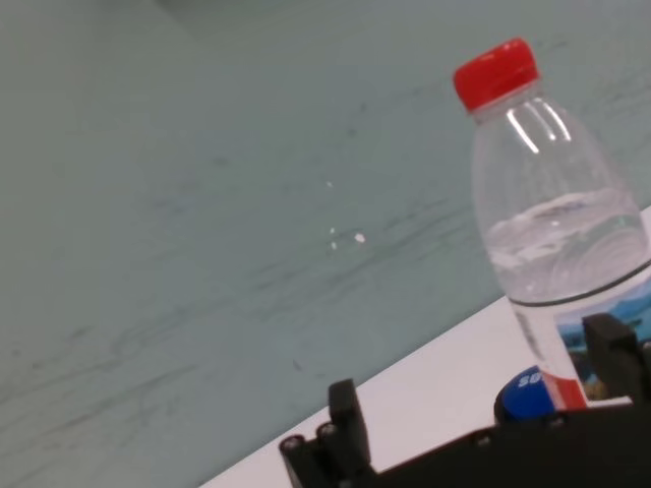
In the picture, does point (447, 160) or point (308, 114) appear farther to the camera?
point (447, 160)

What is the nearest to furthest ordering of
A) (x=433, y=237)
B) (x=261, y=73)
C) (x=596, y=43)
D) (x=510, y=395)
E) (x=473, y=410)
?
(x=510, y=395)
(x=473, y=410)
(x=261, y=73)
(x=433, y=237)
(x=596, y=43)

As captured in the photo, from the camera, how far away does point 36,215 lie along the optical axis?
1.539ft

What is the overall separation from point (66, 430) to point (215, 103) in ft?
0.945

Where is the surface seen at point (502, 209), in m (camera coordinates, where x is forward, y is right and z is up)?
(0.257, 0.071, 0.019)

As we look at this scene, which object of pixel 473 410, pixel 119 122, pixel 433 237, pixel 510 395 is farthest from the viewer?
pixel 433 237

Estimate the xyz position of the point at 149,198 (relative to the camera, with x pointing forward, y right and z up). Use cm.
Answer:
(49.8, -14.9, 4.6)

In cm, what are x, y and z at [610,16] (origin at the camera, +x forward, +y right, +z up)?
(65.8, 29.6, 25.5)

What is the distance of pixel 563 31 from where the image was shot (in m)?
0.637

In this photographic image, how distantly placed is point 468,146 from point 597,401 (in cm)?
38.7

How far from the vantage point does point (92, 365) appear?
48.8 centimetres

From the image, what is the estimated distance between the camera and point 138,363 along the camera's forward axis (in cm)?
50.1

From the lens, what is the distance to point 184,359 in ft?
1.686

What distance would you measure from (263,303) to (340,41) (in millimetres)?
244

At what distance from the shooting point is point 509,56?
24.2 centimetres

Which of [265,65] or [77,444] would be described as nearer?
[77,444]

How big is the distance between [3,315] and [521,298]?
387 mm

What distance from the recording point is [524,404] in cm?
35.4

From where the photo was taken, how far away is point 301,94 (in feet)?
1.770

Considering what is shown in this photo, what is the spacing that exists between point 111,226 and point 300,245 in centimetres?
15.8

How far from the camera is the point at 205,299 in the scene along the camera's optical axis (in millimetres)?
518

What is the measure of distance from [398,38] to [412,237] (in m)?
0.185

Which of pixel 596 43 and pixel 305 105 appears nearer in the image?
pixel 305 105
